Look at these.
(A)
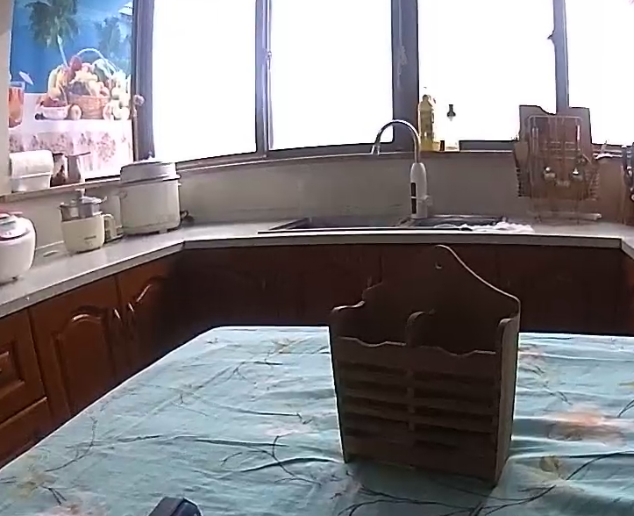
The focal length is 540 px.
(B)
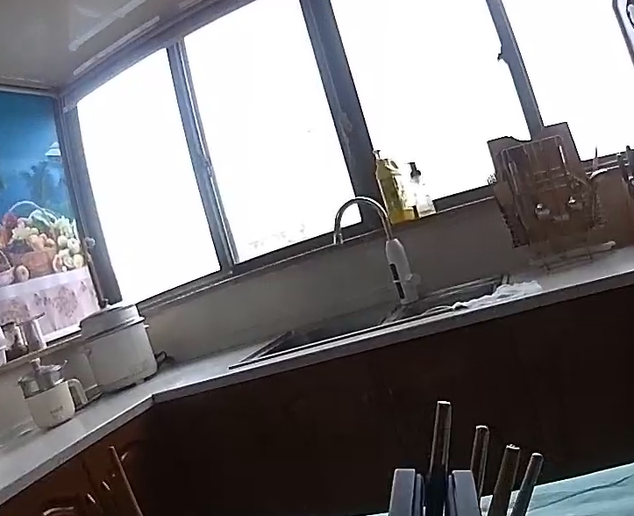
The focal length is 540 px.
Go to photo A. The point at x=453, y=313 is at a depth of 0.44 metres.
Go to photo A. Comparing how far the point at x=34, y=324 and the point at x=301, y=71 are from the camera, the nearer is the point at x=34, y=324.
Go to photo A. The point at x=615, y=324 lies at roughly 1.38 metres from the camera.
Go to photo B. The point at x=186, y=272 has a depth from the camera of 2.33 metres.
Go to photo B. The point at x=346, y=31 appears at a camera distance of 2.01 metres.
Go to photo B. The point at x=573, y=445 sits 1.16 metres from the camera.
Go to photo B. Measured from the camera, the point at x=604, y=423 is 1.12 metres away.
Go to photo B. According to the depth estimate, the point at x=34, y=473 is 1.10 metres from the camera.
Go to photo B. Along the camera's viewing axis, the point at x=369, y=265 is 1.89 metres out.
